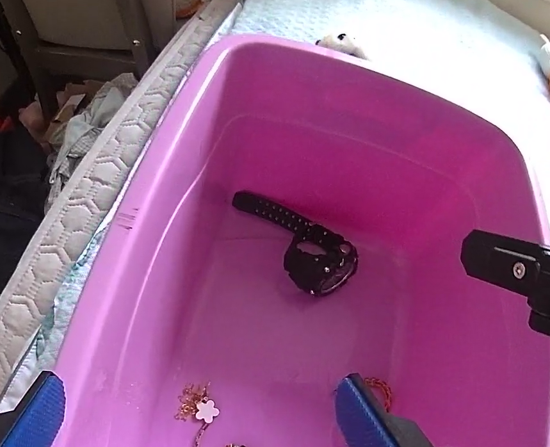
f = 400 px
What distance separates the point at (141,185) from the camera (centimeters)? 17.7 centimeters.
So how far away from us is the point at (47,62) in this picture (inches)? 27.2 inches.
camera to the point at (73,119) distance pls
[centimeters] 59.5 centimeters.
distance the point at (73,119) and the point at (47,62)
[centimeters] 23.9 centimeters.
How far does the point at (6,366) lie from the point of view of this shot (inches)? 11.2 inches.
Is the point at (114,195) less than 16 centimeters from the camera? No.
